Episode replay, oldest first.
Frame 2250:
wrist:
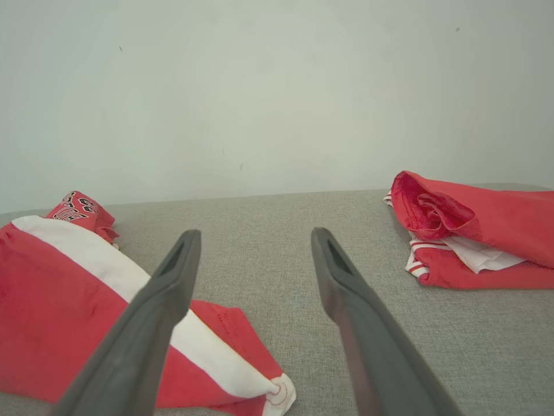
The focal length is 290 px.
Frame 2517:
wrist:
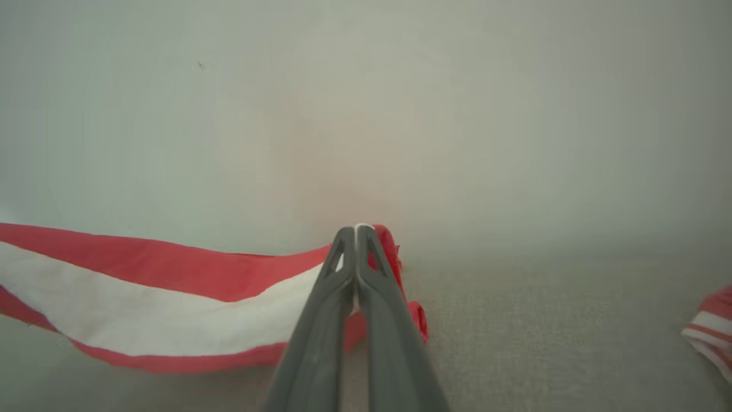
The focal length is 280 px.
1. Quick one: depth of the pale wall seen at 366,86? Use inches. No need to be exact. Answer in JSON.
{"result_in": 13}
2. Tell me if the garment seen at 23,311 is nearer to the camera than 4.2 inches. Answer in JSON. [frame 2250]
{"result": false}
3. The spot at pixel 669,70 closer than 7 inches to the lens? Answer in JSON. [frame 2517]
{"result": false}
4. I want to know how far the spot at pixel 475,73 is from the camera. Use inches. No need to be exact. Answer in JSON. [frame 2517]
{"result_in": 11}
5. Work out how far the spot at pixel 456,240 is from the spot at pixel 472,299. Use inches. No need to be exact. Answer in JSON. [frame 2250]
{"result_in": 2}
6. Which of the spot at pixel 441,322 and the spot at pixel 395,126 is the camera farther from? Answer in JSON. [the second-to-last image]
{"result": "spot at pixel 395,126"}
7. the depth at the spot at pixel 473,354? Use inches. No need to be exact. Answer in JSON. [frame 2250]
{"result_in": 7}
